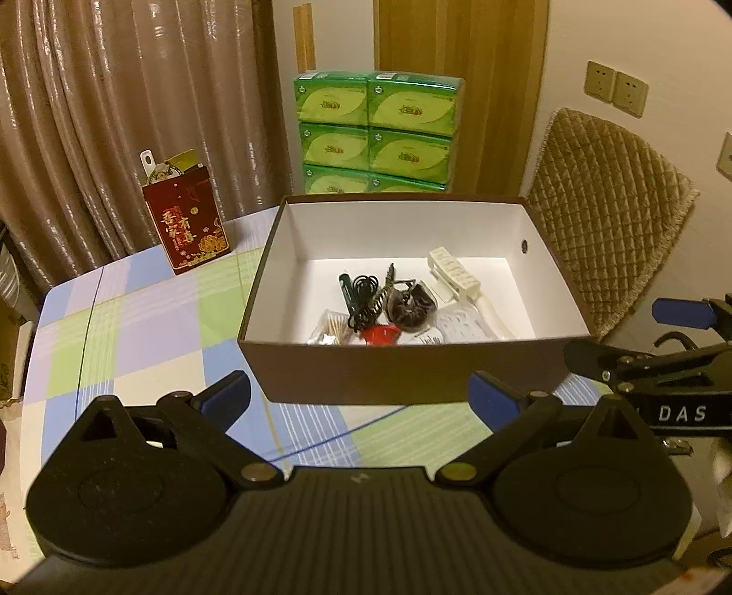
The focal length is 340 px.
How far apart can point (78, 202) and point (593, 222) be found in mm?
1747

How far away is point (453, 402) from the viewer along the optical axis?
1.186 ft

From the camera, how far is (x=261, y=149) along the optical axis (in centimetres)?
130.5

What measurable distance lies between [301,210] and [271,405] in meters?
0.261

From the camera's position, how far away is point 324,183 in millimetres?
600

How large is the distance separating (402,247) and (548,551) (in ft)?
1.605

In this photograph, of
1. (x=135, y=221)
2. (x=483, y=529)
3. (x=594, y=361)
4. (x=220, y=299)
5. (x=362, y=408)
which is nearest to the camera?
(x=483, y=529)

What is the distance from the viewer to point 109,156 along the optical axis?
974 millimetres

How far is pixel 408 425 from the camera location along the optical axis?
347 mm

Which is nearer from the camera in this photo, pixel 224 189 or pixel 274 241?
pixel 274 241

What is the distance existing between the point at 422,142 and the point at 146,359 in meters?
0.512

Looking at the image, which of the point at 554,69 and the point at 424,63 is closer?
the point at 424,63

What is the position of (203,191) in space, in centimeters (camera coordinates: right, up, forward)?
(-22.9, 14.9, 44.9)

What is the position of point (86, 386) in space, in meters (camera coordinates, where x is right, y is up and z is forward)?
(-0.396, -0.134, 0.363)

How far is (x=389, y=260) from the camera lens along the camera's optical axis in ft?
1.724

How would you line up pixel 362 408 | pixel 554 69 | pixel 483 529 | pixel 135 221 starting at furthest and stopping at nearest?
1. pixel 135 221
2. pixel 554 69
3. pixel 362 408
4. pixel 483 529

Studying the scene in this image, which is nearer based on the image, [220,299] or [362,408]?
[362,408]

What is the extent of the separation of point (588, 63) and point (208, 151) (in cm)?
130.6

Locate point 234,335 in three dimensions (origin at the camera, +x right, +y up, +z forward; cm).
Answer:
(-16.8, -5.6, 43.4)

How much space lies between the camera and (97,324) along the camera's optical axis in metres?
0.441

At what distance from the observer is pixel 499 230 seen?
1.570 ft

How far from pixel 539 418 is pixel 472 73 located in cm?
65.3

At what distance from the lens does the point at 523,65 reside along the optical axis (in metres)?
0.531
